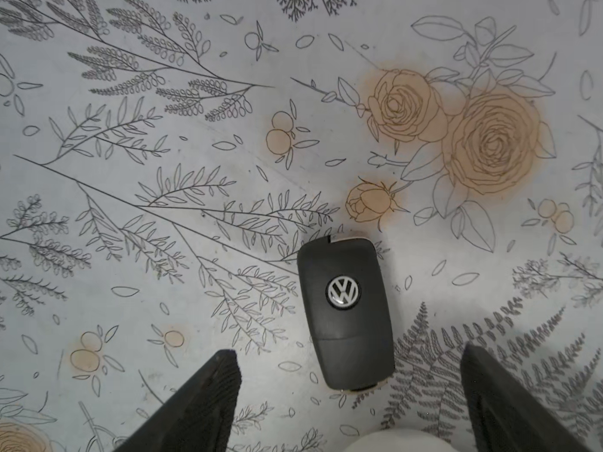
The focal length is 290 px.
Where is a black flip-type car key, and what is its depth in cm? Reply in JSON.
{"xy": [341, 281], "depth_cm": 11.3}
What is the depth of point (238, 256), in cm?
12.7
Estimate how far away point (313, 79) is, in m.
0.115
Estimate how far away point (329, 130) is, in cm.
11.9
